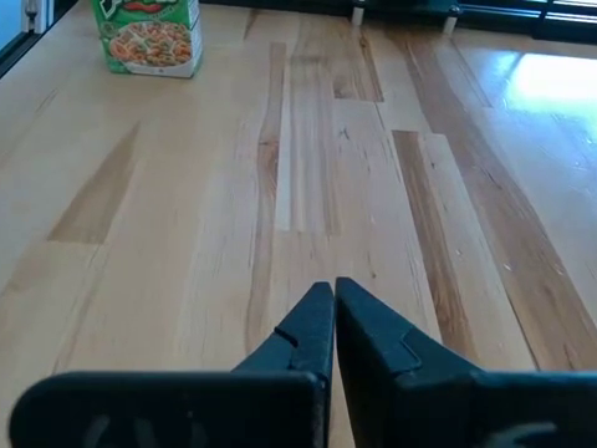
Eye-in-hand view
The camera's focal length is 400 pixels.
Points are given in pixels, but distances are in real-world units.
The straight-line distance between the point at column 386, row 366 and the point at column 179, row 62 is three hundred thirty-two millimetres.
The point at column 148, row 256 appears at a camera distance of two hundred twenty millimetres.
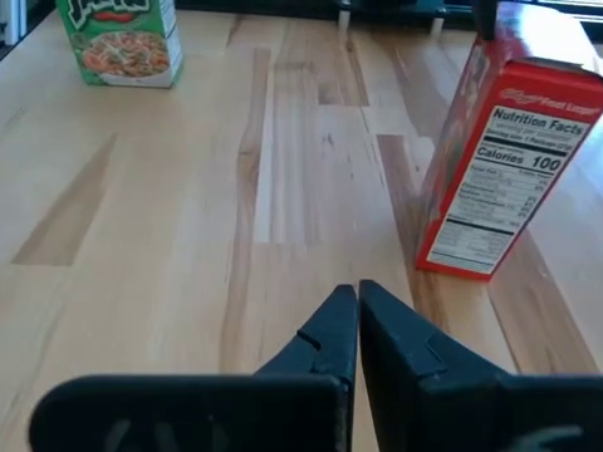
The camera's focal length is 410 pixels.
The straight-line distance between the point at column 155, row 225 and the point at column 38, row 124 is one hundred forty millimetres.
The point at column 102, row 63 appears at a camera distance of three hundred twenty-seven millimetres.
